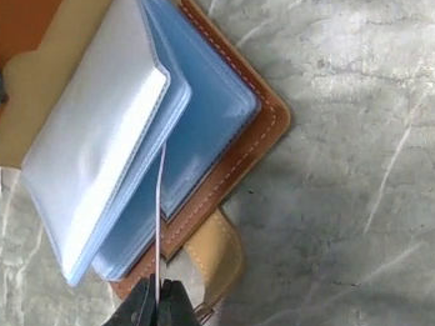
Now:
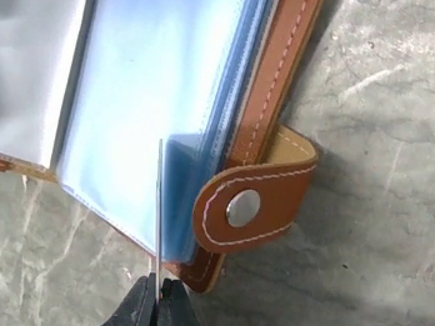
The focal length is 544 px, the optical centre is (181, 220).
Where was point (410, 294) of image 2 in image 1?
[300, 201]
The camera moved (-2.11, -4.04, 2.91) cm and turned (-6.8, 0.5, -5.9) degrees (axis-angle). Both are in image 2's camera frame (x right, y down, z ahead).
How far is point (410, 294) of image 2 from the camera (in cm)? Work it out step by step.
Same point in image 1: (300, 201)
Lens distortion: small
Corrected for the turn = (300, 201) rotated by (6.8, -0.5, 5.9) degrees = (301, 148)
Parallax in y = 148 − 294 = -146 px
Pixels from centre = 148 − 220 = -72 px
Depth = (focal length × move down − pixels from centre × move ahead) / parallax = (544 × (-4.04) − (-72) × 2.91) / (-146) = (-2197.76 − (-209.52)) / (-146) = -1988.24 / (-146) = 13.6 cm
